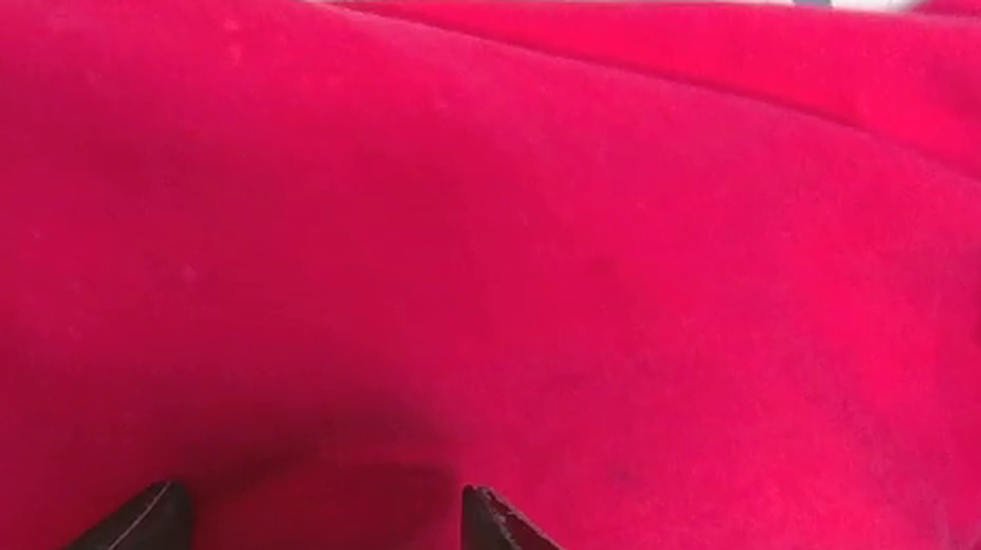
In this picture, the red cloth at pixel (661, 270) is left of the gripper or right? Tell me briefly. Measured against the claw, the red cloth at pixel (661, 270) lies right.
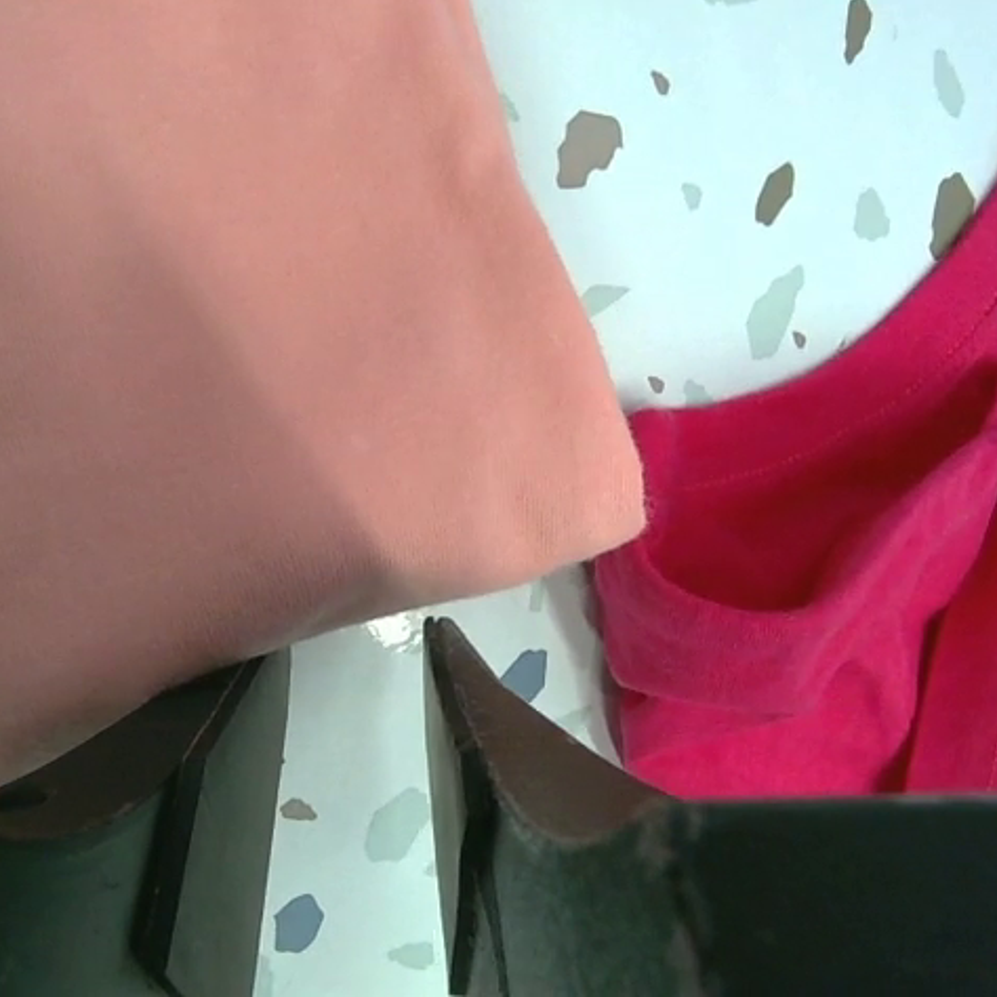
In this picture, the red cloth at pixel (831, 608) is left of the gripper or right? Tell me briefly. Measured against the claw, the red cloth at pixel (831, 608) lies right.
